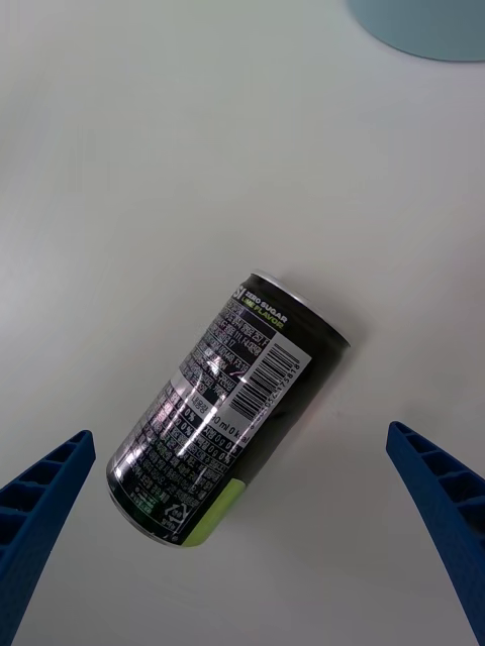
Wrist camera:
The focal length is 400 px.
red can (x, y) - not in this picture
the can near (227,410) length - 10.2 cm
